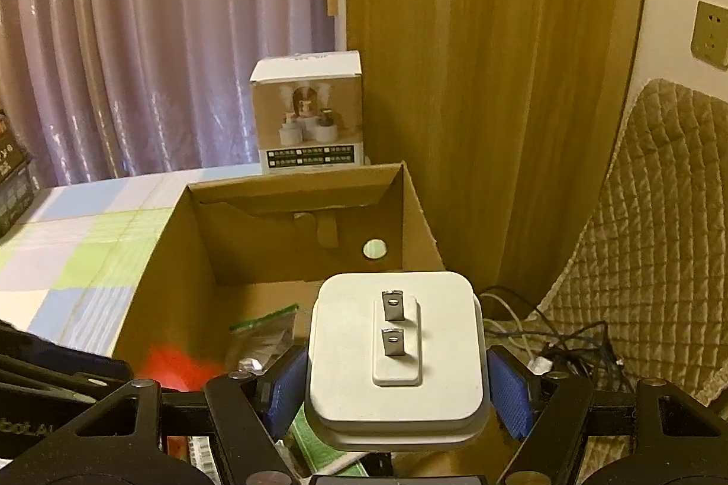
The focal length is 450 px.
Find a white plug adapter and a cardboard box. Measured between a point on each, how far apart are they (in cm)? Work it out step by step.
White plug adapter: pixel (397, 375), depth ≈ 12.1 cm
Cardboard box: pixel (308, 97), depth ≈ 48.6 cm
Difference across the image ≈ 23.4 cm
Depth difference = 48.6 − 12.1 = 36.5 cm
Total distance = √(difference across the image² + depth difference²) = √(23.4² + 36.5²) = 43.4 cm
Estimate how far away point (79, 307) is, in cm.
42.5
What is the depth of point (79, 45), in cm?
111.7
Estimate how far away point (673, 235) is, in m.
0.543
